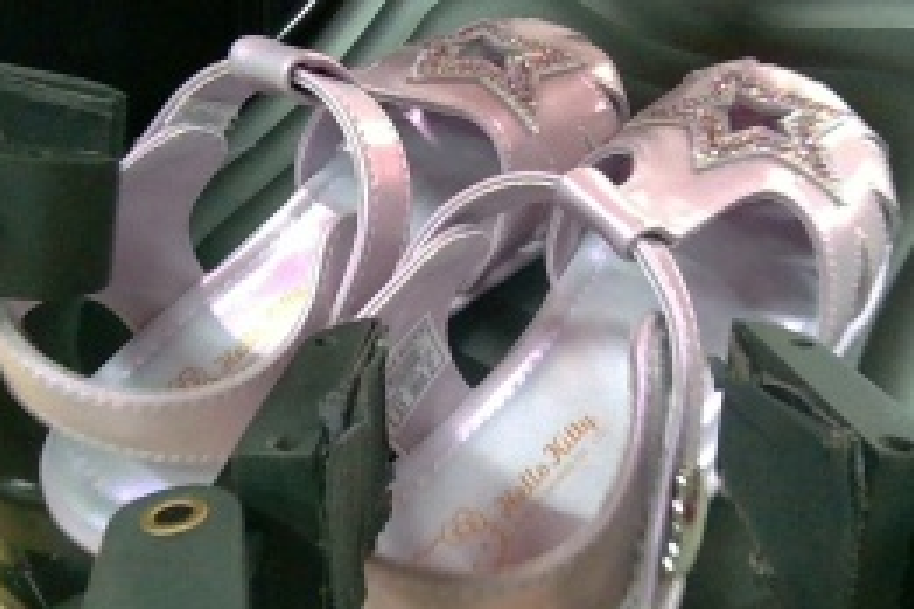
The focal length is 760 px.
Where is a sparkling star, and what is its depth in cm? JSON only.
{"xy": [744, 117], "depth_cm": 17.2}
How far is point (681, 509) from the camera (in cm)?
9.2
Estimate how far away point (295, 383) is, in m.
0.084
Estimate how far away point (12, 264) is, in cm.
14.3
